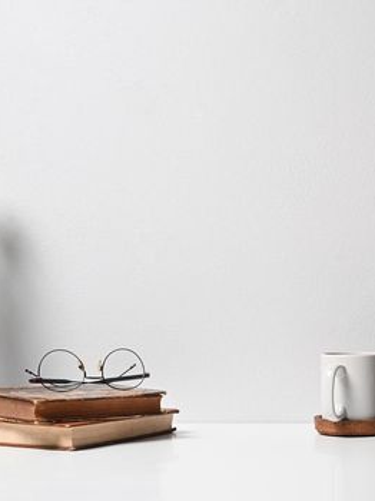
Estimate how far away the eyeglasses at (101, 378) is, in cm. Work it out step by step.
Edges: (24, 370), (146, 367)
Actual size ≈ 16.5 cm
Apparent size = √((146 - 24)² + (370 - 367)²) = 122 px
Focal length ≈ 1910 px
Distance = focal length × actual size / apparent size = 1910 × 16.5 / 122 = 258.3 cm
